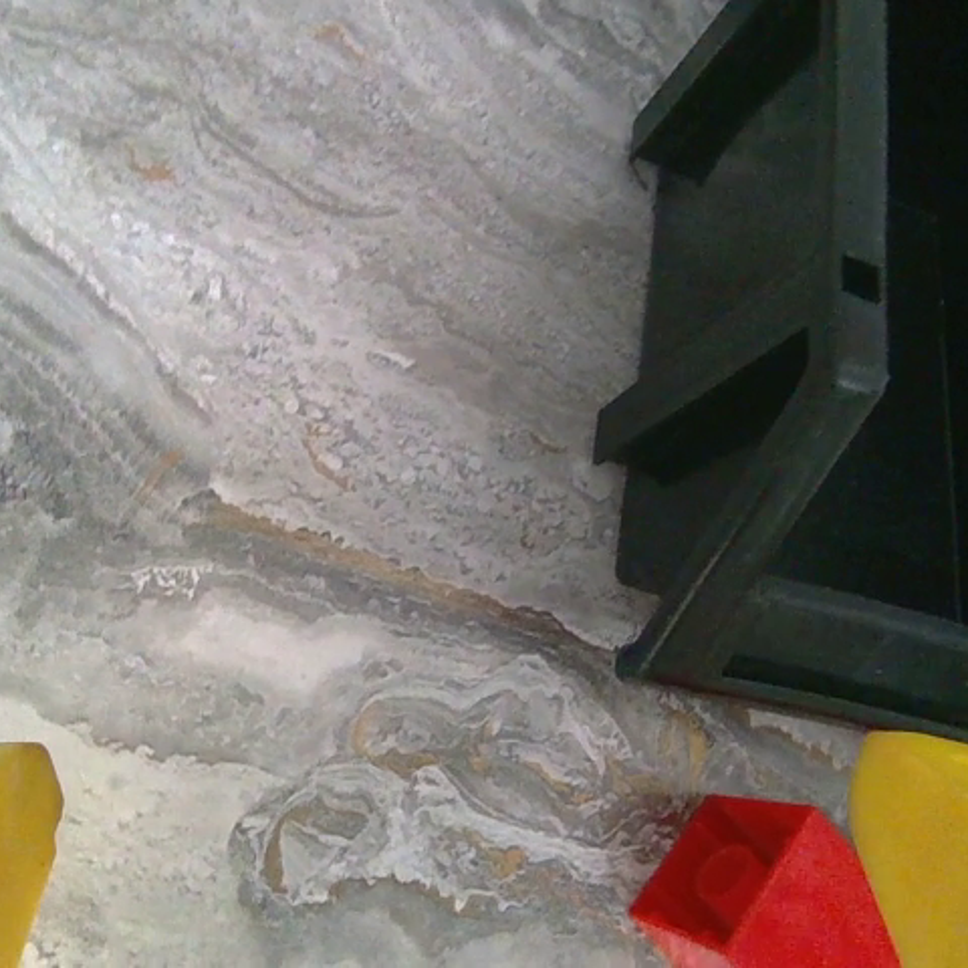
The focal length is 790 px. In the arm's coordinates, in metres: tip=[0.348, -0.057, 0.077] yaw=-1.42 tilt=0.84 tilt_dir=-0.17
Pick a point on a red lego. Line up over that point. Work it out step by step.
Red lego: at (761, 886)
Going straight down, the gripper lands at: (339, 775)
Error right in the image ≈ 0.069 m
Error up in the image ≈ -0.019 m
Image right, in the arm's axes = (cos(yaw), sin(yaw)) = (cos(-1.42), sin(-1.42)) = (0.150, -0.989)
Image up, in the arm's axes = (-sin(yaw), cos(yaw)) = (0.989, 0.150)
Move = error right · image right + error up · image up = 0.069 · (0.150, -0.989) + (-0.019) · (0.989, 0.150) = (-0.008, -0.071) m
Target = tip + move = (0.348, -0.057) + (-0.008, -0.071) = (0.340, -0.128) m
Length of the move = √((-0.008)² + (-0.071)²) = 0.071 m
Lined up to begin with (within 0.02 m)? 0.071 ≥ 0.02, so no
